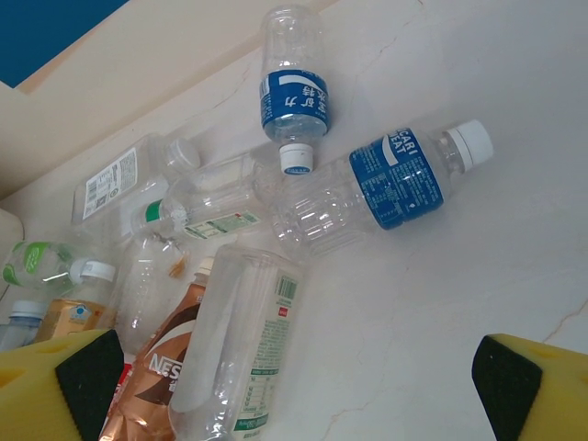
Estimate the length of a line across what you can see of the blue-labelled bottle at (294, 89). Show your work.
Real size ≈ 6.2 cm
Edges: (260, 91), (326, 88)
Apparent size = √((326 − 260)² + (91 − 88)²) = 66 px
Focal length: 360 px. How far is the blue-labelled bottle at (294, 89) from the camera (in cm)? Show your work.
Distance = focal length × real size / apparent size = 360 × 6.2 / 66 = 33.8 cm
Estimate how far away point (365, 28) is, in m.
0.392
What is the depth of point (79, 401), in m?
0.078
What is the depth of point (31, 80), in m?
0.483
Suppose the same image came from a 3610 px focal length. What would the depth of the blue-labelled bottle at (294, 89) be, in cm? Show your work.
Distance = focal length × real size / apparent size = 3610 × 6.2 / 66 = 339.1 cm
